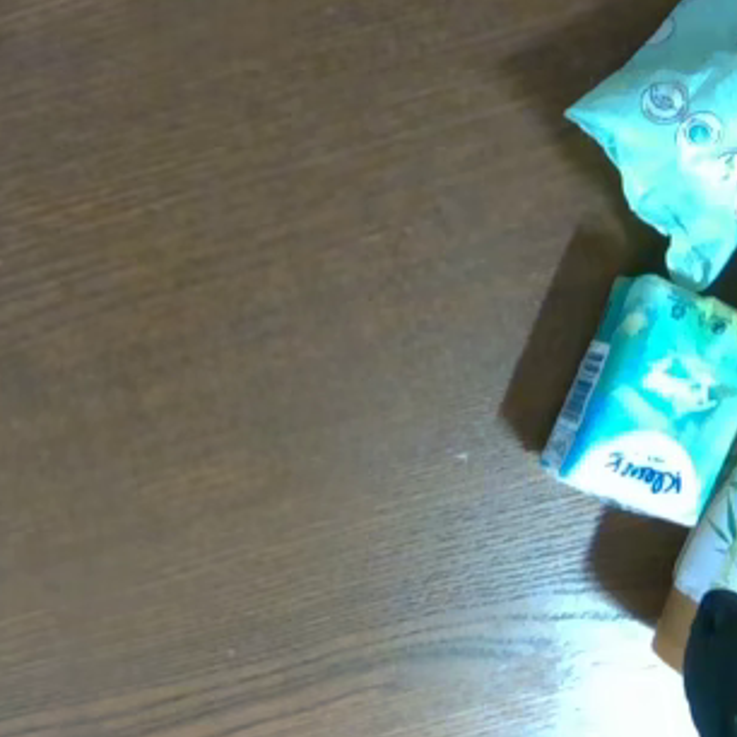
To get the teal tissue pack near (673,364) more centred, should the arm rotate the camera a bit left? Answer: no
If I flick the teal tissue pack sideways toward whichever left-or-right border of the image is closest, does it go right or left? Answer: right
